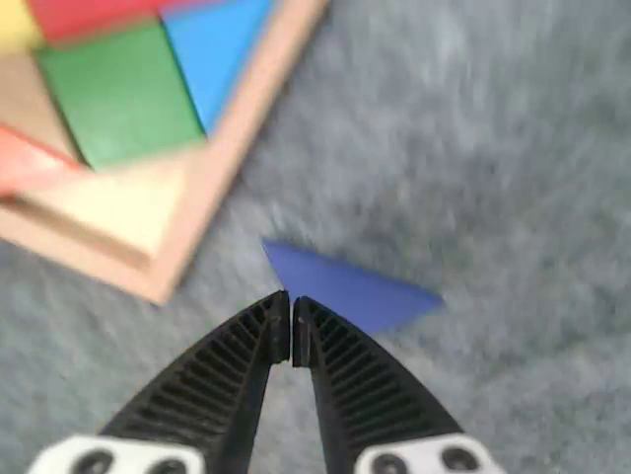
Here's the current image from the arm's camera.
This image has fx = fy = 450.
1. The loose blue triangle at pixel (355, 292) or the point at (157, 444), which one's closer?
The point at (157, 444) sits closer.
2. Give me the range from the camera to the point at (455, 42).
Estimated at 13.5 cm.
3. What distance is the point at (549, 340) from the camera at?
Depth: 17.2 cm.
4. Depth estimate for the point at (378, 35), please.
Estimated at 13.5 cm.
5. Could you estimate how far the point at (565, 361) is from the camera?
Close to 17.5 cm.
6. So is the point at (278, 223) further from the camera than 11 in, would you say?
no
